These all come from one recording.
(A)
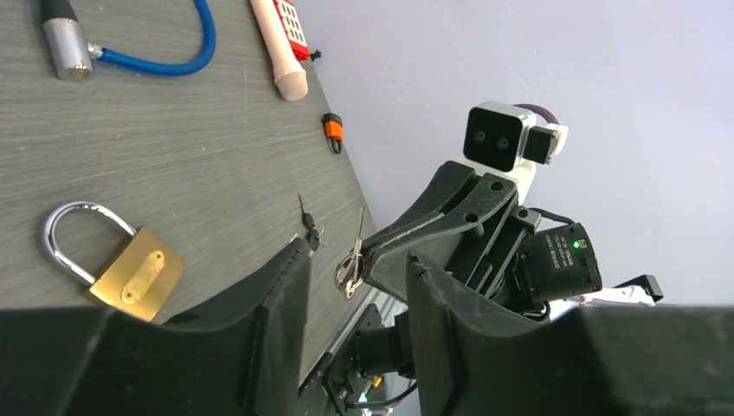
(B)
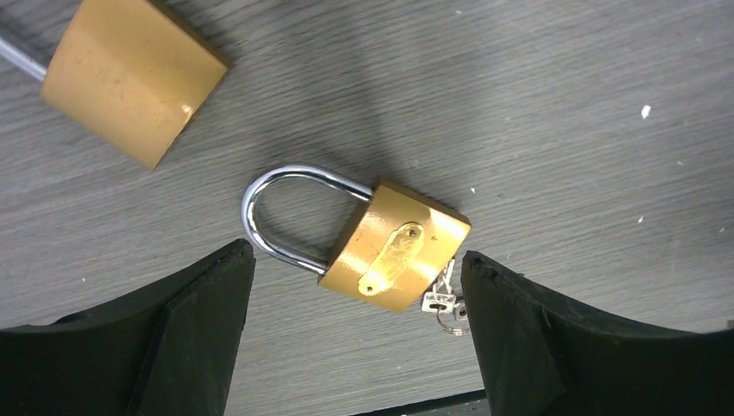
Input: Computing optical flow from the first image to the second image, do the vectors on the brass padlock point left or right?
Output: Right.
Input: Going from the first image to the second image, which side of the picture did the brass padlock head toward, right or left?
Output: Right.
